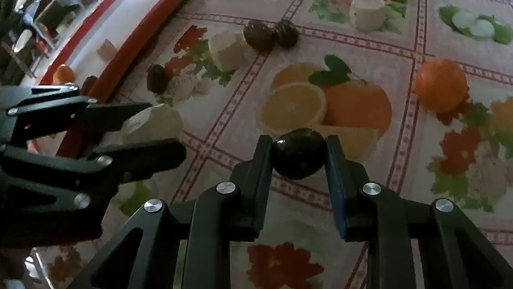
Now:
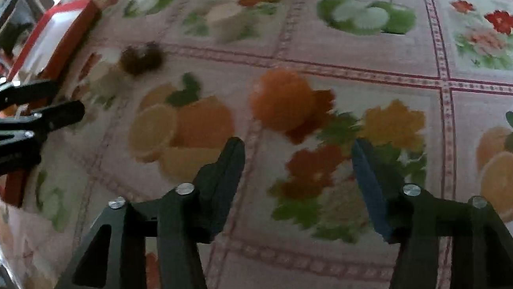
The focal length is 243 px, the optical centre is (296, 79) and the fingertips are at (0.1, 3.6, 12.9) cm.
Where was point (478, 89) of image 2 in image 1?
out of view
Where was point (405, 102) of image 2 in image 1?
out of view
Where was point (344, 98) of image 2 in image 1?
[474, 91]
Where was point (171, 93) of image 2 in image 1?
[314, 73]
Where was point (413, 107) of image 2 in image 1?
out of view
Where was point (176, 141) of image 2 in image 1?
[325, 121]
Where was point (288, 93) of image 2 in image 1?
[454, 79]
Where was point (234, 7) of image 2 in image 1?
[377, 0]
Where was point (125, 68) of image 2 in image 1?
[250, 43]
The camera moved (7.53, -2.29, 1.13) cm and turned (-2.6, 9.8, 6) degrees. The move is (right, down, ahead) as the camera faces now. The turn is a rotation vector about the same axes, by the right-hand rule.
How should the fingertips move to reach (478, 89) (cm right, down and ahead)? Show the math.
Match in image 1: out of view, so can't triangulate
Estimated depth ≈ 13.6 cm
Right of the camera ≈ 12.8 cm
Down from the camera ≈ 0.6 cm
From the fingertips = (right, down, depth) - fingertips = (12.8, 0.6, 13.6) - (0.1, 3.6, 12.9) = (12.7, -3.0, 0.7) cm
Between the fingers? no
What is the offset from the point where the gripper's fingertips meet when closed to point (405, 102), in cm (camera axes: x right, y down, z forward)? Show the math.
Match in image 1: out of view, so can't triangulate
Estimated depth ≈ 14.3 cm
Right of the camera ≈ 7.0 cm
Down from the camera ≈ 1.5 cm
From the fingertips = (right, down, depth) - fingertips = (7.0, 1.5, 14.3) - (0.1, 3.6, 12.9) = (6.9, -2.1, 1.4) cm
Between the fingers? no
